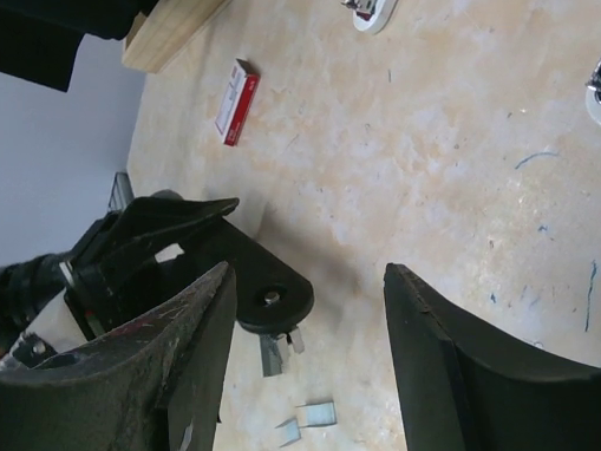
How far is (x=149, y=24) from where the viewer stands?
53.8 cm

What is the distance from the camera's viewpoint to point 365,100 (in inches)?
10.52

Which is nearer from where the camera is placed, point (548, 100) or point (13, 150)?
point (548, 100)

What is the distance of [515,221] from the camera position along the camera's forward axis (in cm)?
18.0

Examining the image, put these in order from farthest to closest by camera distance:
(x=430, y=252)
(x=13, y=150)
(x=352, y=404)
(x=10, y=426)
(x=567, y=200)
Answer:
(x=13, y=150) → (x=352, y=404) → (x=430, y=252) → (x=567, y=200) → (x=10, y=426)

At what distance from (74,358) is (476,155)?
0.174m

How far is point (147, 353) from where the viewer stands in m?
0.079

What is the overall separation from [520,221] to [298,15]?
0.243 metres

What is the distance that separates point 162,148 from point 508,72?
530 mm

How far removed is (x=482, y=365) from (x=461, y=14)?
0.192 meters

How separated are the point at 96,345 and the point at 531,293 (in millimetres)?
152

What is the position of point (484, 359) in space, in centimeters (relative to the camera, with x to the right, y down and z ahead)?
(2.9, 2.1, 7.3)

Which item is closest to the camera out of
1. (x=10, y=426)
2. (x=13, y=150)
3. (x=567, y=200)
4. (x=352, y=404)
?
(x=10, y=426)

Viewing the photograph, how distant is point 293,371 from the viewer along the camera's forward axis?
0.312 meters

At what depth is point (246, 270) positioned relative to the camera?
0.868 ft

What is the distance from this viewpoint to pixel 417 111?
23.0 centimetres

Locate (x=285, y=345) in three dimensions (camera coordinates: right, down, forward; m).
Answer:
(-0.010, 0.082, 0.323)

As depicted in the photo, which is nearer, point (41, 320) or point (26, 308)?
point (41, 320)

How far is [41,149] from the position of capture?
31.84 inches

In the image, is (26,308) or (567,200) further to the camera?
(26,308)

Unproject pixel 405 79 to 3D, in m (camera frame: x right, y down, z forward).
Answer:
(0.056, -0.077, 0.239)

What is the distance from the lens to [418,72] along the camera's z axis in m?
0.231

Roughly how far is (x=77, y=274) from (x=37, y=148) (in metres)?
0.640
